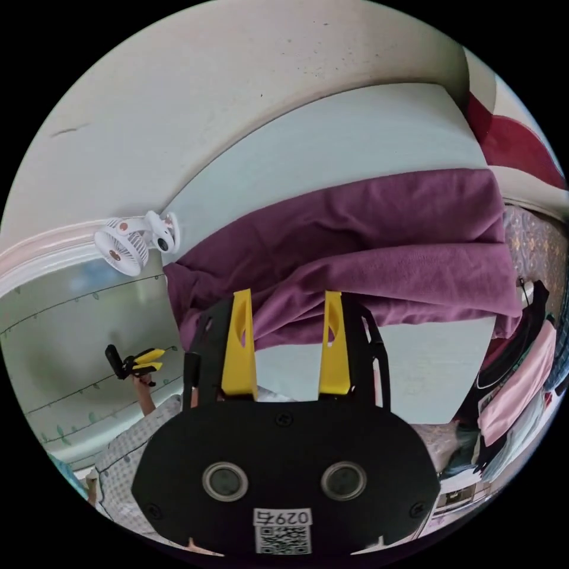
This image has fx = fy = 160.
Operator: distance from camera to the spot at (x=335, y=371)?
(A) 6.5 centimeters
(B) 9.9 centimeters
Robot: A
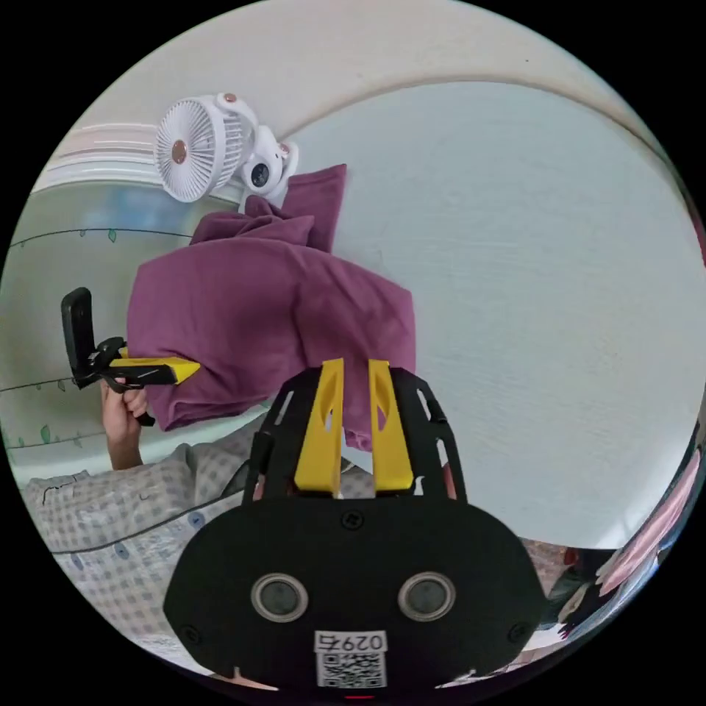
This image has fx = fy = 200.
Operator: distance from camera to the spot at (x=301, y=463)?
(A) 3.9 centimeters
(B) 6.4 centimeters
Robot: B
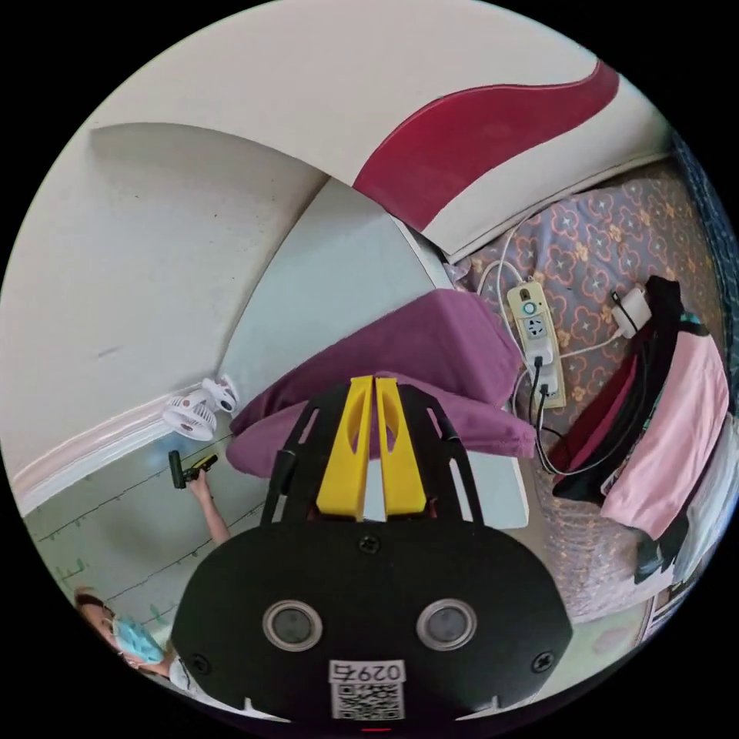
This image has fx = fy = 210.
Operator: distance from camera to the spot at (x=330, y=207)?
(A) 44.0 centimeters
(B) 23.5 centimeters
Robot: B
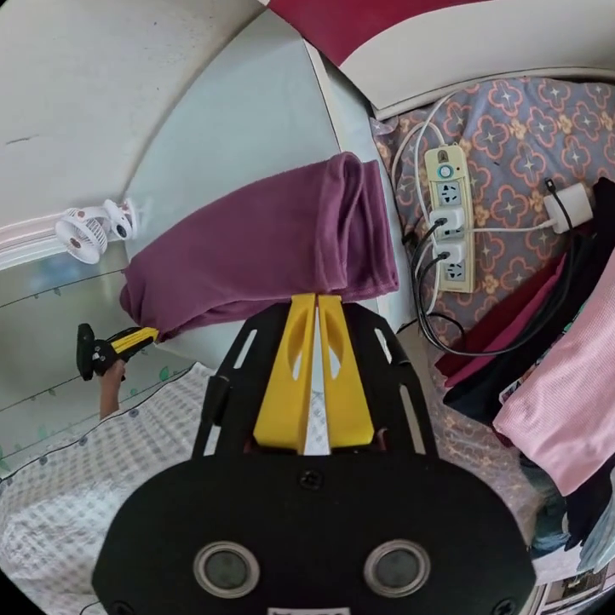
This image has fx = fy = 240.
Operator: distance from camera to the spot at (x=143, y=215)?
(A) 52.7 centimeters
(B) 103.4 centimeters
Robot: A
